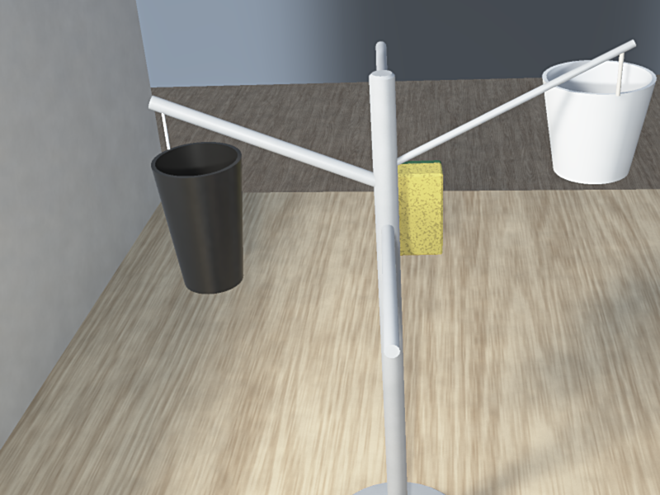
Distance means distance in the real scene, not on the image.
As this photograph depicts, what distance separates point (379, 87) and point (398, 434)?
32.5 cm

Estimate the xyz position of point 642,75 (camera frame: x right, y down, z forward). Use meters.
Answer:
(0.244, -0.134, 0.685)

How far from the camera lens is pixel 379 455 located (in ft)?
3.205

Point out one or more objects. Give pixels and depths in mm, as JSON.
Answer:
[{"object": "sponge", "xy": [421, 207], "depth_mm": 843}, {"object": "cup", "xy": [204, 212], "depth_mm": 640}]

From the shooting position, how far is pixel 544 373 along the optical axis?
3.566 ft

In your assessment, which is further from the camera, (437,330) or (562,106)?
(437,330)

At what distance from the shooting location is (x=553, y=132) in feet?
2.252

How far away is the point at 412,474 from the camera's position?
0.948 meters

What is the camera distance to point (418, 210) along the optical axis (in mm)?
845

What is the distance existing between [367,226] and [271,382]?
1.416 feet

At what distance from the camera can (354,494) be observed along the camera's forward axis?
35.77 inches

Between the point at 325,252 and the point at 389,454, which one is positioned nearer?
the point at 389,454

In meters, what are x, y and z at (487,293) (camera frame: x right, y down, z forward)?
(0.226, 0.066, 1.256)

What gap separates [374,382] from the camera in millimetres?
1093

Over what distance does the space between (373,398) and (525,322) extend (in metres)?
0.257

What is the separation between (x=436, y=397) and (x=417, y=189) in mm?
330

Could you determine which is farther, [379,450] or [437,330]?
[437,330]

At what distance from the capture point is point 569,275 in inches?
50.59
